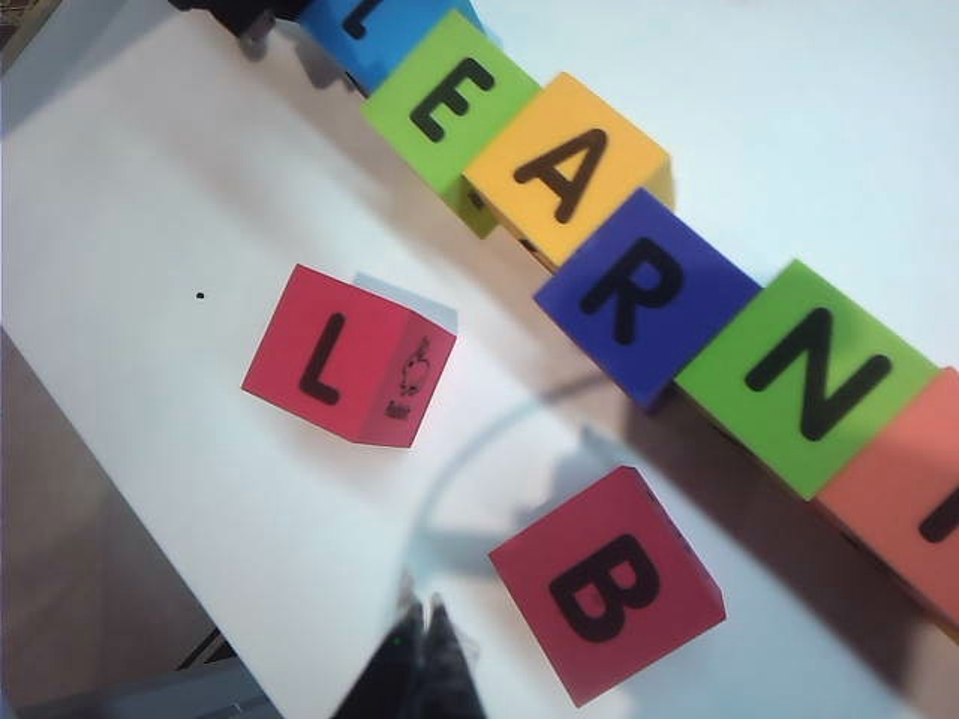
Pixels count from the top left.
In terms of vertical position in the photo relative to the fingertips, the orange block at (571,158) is further up.
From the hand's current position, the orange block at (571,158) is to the right.
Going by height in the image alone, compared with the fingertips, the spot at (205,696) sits lower.
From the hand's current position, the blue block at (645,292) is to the right.
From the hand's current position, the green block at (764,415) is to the right.
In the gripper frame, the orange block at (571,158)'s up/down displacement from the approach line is 2.0cm up.
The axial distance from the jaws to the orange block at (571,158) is 16.6cm.
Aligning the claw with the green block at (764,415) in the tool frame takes 8.6cm right and 3.5cm down.
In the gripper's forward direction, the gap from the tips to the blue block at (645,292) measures 13.0cm.
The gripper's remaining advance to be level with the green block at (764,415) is 9.8cm.
